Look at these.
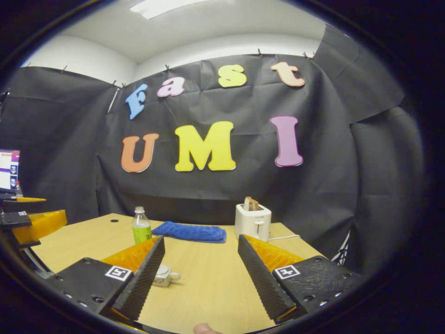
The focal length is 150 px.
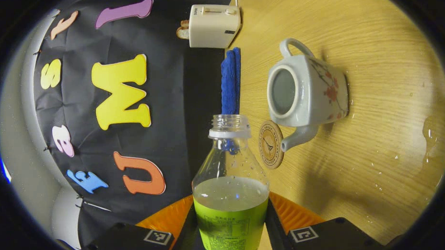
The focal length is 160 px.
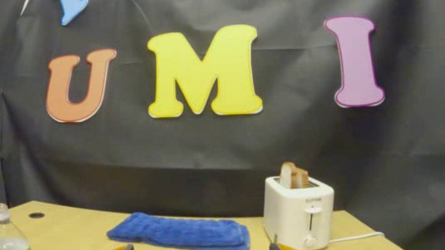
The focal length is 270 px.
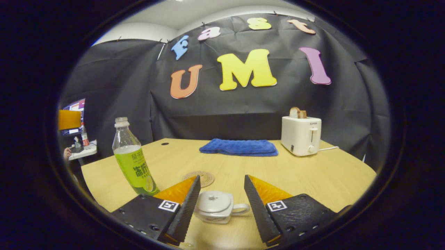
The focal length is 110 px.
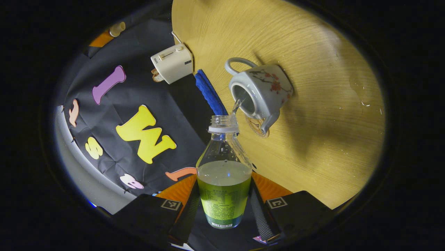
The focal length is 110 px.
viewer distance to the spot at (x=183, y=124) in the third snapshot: 0.79 metres
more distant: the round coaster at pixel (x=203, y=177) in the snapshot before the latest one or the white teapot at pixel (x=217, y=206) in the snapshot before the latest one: the round coaster
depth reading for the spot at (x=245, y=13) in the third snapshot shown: 0.78 metres
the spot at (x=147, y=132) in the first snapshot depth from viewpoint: 0.91 metres
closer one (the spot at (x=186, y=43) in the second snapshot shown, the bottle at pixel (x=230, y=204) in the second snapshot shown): the bottle at pixel (x=230, y=204) in the second snapshot shown
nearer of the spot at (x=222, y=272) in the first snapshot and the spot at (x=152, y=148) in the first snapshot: the spot at (x=222, y=272) in the first snapshot
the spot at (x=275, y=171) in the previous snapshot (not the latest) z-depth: 0.29 metres
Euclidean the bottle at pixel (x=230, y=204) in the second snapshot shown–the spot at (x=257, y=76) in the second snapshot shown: 0.26 metres
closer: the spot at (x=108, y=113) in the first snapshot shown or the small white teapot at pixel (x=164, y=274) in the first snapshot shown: the small white teapot at pixel (x=164, y=274) in the first snapshot shown
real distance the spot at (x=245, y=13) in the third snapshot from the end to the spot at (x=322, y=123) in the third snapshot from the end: 0.45 metres
